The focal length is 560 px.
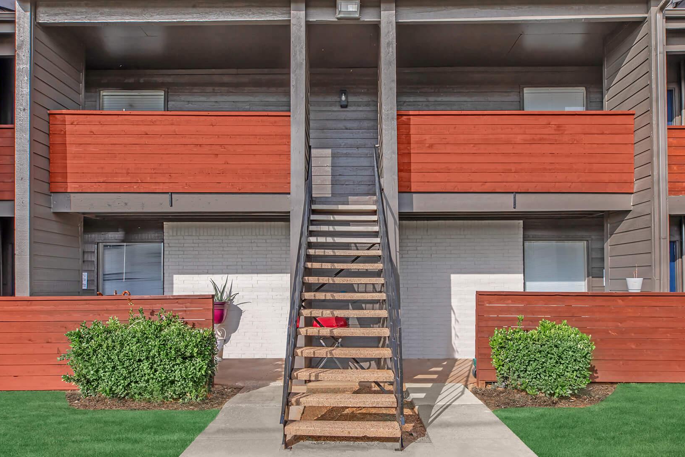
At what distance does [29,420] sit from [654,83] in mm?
9142

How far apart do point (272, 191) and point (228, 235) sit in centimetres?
245

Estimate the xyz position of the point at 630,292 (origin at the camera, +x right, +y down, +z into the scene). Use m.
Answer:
(3.99, 0.89, 7.38)

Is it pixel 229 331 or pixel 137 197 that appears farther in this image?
pixel 229 331

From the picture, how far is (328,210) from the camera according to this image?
8221 millimetres

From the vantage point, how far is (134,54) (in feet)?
32.2

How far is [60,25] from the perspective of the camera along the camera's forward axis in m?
8.67

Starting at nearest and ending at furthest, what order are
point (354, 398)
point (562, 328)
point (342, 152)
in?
point (354, 398)
point (562, 328)
point (342, 152)

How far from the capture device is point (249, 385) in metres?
7.80

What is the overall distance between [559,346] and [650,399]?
1265 millimetres

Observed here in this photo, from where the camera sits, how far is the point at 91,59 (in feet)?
33.3

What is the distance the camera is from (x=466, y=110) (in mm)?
10036

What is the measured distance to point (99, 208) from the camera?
338 inches

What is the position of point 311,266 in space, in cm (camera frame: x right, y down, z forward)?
(-37, 47, 693)

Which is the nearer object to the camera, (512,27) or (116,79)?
(512,27)

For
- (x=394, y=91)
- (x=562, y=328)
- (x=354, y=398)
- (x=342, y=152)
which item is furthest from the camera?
(x=342, y=152)

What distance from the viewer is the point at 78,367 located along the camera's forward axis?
22.4 ft

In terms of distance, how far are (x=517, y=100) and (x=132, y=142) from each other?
21.5 feet

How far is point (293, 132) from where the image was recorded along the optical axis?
8.08 metres

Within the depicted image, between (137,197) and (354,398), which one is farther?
(137,197)

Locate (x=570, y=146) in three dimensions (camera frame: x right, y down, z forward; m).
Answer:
(3.47, -1.25, 8.26)

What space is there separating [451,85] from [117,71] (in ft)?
19.9

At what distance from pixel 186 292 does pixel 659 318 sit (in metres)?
7.78
